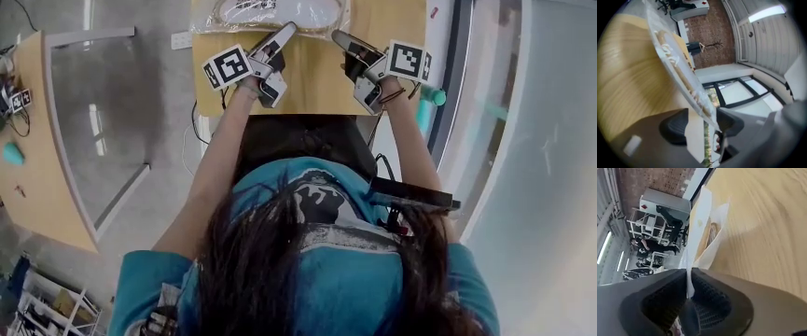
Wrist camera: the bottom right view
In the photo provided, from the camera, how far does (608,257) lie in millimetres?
3953

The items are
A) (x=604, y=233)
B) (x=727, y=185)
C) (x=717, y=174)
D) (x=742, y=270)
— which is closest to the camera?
(x=742, y=270)

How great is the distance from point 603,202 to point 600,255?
170.3cm

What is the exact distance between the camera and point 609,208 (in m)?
2.731

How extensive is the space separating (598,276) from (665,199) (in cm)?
405.2

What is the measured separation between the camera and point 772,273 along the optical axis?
5.55 inches

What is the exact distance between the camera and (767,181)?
0.145 m

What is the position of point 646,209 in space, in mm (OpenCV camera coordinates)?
(-1562, -1114, 2597)

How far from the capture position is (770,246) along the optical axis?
0.482 ft

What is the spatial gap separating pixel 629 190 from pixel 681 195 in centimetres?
169.8

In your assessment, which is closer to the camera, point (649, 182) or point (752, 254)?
point (752, 254)

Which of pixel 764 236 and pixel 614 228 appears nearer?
pixel 764 236

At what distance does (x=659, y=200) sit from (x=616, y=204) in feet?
5.722

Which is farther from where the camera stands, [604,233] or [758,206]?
[604,233]

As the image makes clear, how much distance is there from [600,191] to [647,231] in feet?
7.086

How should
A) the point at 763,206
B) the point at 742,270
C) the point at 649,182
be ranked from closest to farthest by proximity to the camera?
the point at 763,206
the point at 742,270
the point at 649,182

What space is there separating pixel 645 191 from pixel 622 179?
757mm

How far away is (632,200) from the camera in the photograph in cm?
290.6

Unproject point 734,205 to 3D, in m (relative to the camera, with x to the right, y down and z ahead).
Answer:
(0.077, -0.103, 0.229)

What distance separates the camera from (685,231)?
8.986 ft

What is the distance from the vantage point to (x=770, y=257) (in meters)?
0.146

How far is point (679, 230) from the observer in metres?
2.604

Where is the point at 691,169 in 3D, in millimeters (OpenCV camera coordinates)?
(-219, -1903, 2017)
